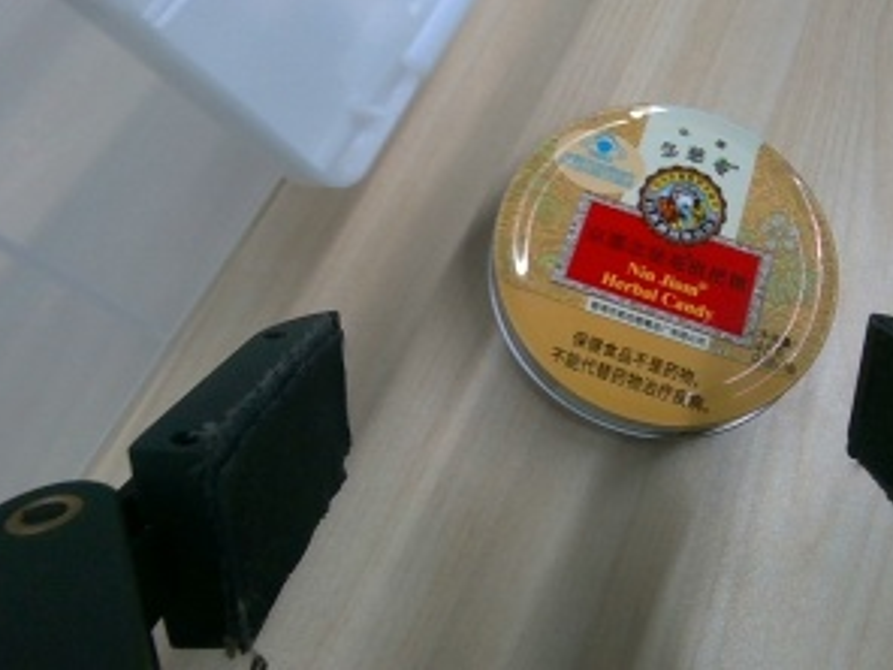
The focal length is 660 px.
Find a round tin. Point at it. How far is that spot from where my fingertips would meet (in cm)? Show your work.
Where the fingertips would meet: pixel (599, 351), depth ~ 11.4 cm
Round tin: pixel (665, 255), depth ~ 13.2 cm
Forward = object depth - fingertip depth = 13.2 - 11.4 = 1.8 cm
Right of the fingertips ~ 1.5 cm
Down from the fingertips ~ -1.8 cm
Total distance = sqrt(forward**2 + right**2 + down**2) = sqrt(1.8**2 + 1.5**2 + (-1.8)**2) = 3.0 cm
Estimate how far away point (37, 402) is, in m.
0.14
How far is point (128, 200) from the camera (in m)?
0.15
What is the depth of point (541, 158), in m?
0.14
